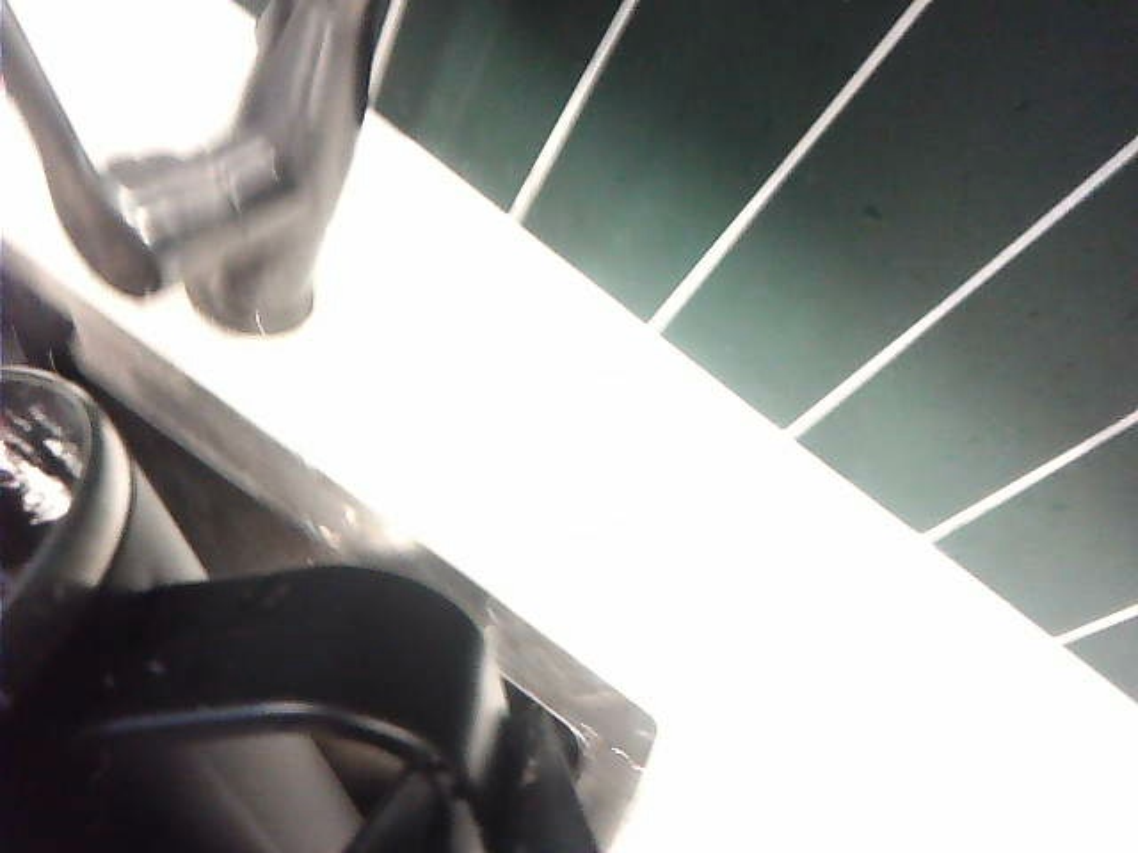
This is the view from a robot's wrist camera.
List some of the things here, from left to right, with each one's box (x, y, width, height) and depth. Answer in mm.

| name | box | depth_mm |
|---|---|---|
| chrome faucet | [0, 0, 388, 334] | 255 |
| stainless steel sink | [2, 245, 652, 601] | 284 |

